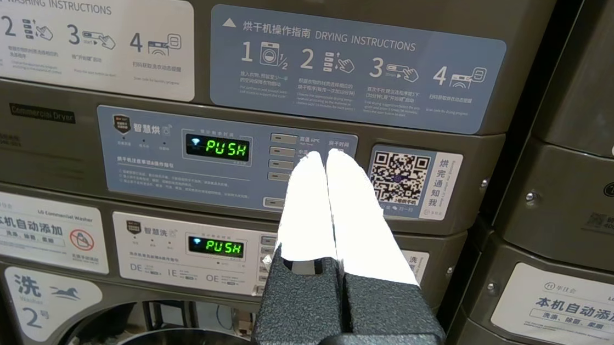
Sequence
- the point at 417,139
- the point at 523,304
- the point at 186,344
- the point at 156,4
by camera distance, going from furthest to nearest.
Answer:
the point at 186,344
the point at 523,304
the point at 417,139
the point at 156,4

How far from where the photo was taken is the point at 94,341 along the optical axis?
0.547 meters

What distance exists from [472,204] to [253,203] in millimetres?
265

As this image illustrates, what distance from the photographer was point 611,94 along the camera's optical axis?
352mm

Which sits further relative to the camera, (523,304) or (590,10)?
(523,304)

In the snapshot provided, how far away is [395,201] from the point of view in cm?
42.2

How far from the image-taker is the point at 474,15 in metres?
0.336

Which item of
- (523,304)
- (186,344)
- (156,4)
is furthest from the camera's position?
(186,344)

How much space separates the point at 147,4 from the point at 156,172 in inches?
6.88

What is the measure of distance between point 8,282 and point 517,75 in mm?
712

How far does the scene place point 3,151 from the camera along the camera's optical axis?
0.411 m

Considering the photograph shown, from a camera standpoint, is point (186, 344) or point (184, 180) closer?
point (184, 180)

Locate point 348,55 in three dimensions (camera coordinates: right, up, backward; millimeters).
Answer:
(40, 113, -348)

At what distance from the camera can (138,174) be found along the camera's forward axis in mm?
407

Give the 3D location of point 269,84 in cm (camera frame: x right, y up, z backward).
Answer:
(-3.8, 8.8, -35.9)

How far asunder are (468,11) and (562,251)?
0.293 meters

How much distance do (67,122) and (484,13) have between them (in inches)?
17.36

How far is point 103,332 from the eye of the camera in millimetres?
537

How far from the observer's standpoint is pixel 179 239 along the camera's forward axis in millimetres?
443

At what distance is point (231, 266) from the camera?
457 mm

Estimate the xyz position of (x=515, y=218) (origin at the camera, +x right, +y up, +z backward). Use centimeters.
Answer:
(25.1, -5.5, -43.6)

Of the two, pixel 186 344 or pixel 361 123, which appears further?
pixel 186 344

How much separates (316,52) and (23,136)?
348mm
